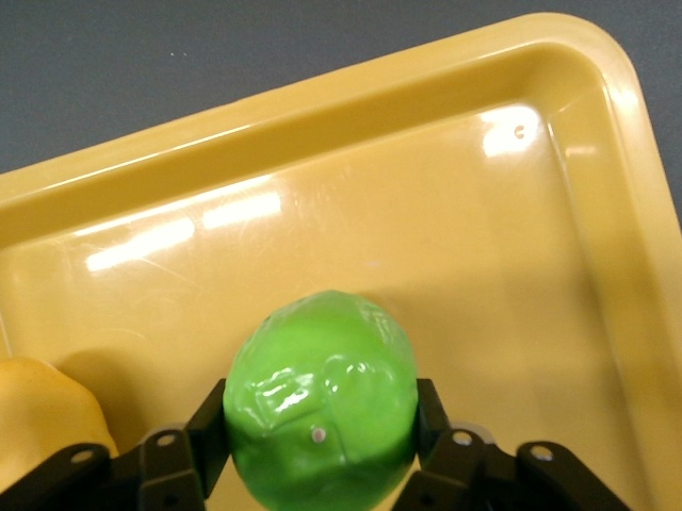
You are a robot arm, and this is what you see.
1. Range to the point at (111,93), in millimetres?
About 205 mm.
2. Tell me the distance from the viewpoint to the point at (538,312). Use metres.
About 0.190 m.
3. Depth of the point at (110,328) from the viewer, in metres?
About 0.204 m.
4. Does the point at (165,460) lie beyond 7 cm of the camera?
Yes.
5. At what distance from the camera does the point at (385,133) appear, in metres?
About 0.191 m.
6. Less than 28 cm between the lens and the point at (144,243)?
Yes.
